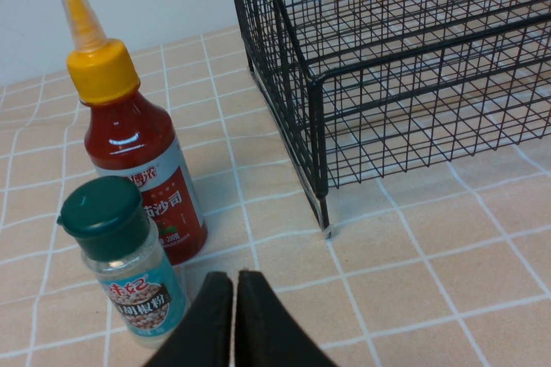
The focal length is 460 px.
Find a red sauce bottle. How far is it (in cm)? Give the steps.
Pixel: (132, 144)
Edges: (86, 149), (164, 110)
Size in pixels = √((164 − 86)² + (149 − 110)²) = 87 px
Physical size ≈ 4.7 cm
Depth = focal length × physical size / size in pixels = 460 × 4.7 / 87 = 24.9 cm
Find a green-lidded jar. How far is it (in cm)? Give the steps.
Pixel: (102, 218)
Edges: (98, 280), (158, 241)
Size in pixels = √((158 − 98)² + (280 − 241)²) = 72 px
Physical size ≈ 3.2 cm
Depth = focal length × physical size / size in pixels = 460 × 3.2 / 72 = 20.4 cm
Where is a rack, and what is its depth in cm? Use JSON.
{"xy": [404, 82], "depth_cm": 39.4}
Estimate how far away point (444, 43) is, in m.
0.210
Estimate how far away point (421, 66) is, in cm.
37.5
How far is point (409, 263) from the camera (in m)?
0.266
